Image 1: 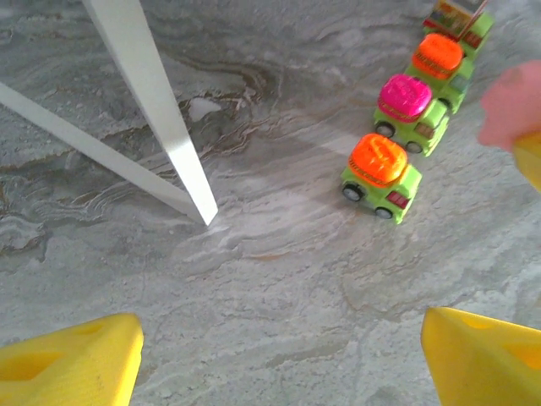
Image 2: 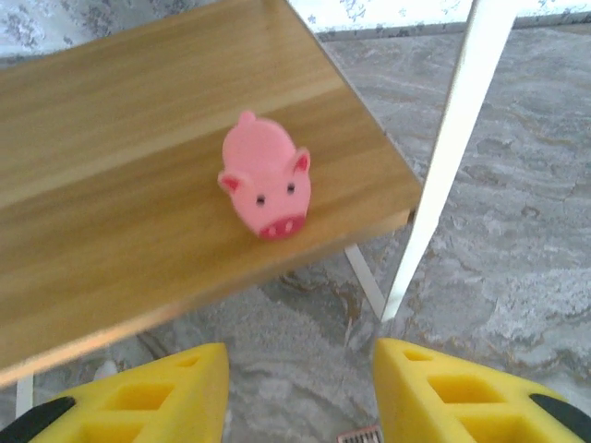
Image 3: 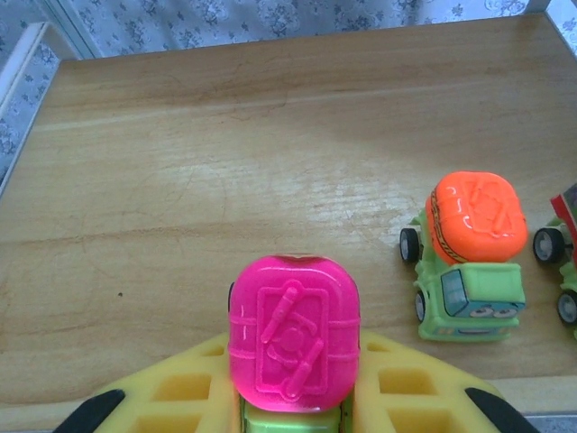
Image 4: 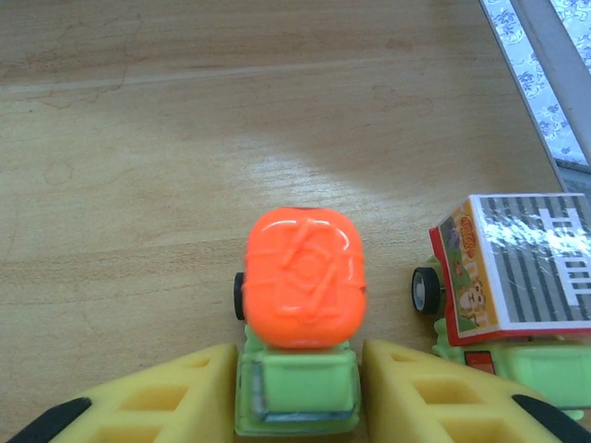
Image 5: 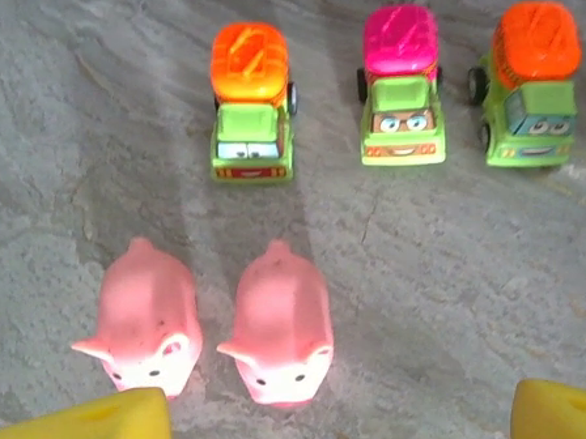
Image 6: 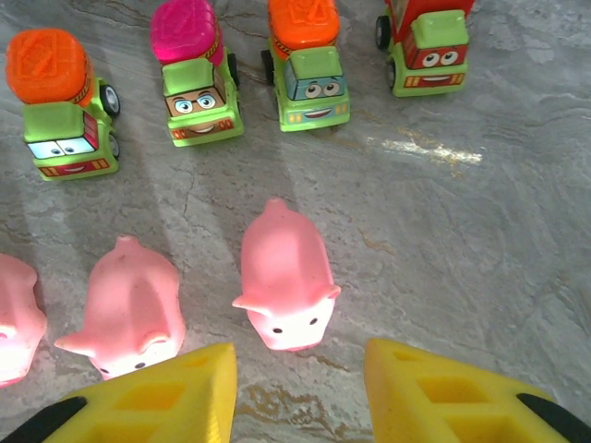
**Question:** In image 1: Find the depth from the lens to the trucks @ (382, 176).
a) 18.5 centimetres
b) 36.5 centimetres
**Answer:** a

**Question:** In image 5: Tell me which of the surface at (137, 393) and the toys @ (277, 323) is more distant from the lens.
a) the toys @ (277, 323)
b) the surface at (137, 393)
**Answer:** a

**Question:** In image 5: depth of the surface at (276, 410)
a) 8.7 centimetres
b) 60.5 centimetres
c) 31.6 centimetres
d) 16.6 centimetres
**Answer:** d

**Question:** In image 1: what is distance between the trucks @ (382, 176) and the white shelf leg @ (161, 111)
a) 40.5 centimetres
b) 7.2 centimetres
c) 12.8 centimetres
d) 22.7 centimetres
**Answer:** c

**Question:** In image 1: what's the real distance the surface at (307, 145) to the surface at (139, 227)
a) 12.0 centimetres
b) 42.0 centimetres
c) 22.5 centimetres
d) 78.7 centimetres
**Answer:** a

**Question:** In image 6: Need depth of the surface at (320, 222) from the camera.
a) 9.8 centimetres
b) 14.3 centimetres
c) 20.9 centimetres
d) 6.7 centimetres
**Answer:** b

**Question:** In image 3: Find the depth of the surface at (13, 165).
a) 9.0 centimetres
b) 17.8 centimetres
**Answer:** b

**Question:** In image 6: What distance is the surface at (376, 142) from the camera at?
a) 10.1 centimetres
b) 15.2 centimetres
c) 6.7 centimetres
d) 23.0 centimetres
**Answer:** b

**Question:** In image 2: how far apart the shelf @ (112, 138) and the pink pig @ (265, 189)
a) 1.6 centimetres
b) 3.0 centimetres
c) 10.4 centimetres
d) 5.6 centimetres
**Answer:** c

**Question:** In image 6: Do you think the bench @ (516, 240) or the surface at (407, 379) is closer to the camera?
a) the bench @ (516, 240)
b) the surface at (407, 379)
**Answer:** b

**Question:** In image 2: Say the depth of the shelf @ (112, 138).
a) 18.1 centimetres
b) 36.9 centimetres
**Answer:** a

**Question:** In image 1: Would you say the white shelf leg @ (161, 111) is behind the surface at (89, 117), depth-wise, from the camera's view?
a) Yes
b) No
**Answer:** b

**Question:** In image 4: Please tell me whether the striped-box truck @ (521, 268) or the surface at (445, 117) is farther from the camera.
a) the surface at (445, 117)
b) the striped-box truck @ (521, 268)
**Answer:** a

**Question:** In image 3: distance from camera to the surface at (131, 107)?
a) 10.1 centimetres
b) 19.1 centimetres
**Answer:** b

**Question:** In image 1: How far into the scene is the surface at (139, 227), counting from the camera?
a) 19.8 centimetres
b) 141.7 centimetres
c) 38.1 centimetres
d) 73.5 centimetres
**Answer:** a

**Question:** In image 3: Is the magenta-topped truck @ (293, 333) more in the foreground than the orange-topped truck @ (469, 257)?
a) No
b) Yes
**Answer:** b

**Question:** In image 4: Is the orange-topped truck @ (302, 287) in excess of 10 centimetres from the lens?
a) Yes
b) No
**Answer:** b

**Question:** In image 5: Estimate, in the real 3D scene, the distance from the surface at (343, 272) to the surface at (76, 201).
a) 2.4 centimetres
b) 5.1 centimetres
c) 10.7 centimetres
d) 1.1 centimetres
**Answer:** c

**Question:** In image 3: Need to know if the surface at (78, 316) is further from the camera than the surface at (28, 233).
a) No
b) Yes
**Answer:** a

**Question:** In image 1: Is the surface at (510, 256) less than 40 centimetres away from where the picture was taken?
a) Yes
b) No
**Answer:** a

